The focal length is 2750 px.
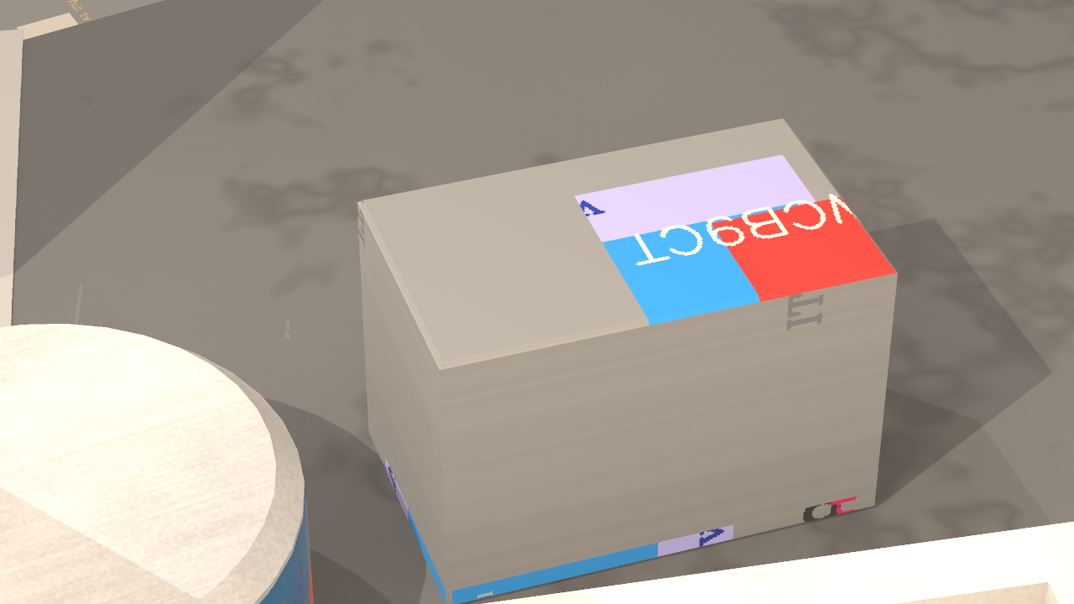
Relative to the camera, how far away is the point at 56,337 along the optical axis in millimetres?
435

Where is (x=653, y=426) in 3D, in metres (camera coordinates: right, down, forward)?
(0.018, 0.019, 0.428)

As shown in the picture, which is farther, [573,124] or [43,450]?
[573,124]

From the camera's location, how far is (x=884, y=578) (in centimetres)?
33.4

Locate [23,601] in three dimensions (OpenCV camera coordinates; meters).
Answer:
(-0.072, 0.042, 0.388)

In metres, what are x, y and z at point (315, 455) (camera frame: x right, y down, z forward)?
(-0.038, 0.026, 0.466)

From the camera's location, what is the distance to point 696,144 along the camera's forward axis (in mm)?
451

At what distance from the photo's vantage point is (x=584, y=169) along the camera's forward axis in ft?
1.462

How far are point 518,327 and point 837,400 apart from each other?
5.7 cm

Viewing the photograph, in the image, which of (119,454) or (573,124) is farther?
(573,124)

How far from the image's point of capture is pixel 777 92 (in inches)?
21.82

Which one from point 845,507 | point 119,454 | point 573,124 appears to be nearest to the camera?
point 119,454

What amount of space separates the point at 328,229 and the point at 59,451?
0.115 m

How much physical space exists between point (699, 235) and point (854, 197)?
0.101 meters

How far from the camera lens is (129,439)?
1.362ft

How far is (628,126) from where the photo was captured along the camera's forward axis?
1.787 ft

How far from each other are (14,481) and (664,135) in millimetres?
179

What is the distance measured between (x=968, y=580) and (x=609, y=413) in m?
0.100

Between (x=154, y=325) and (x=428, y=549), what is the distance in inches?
3.25

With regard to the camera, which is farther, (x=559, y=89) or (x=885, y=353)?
(x=559, y=89)

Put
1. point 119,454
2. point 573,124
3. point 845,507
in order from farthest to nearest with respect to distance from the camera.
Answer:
point 573,124 > point 845,507 > point 119,454

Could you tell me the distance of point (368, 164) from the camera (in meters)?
0.534

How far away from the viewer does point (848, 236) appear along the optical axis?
431 mm
